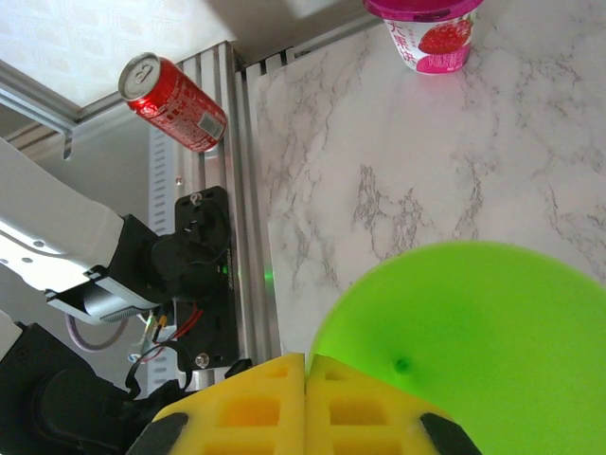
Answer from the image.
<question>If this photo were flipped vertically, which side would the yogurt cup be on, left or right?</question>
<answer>Right.</answer>
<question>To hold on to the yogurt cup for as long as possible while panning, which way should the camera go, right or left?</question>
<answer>Right.</answer>
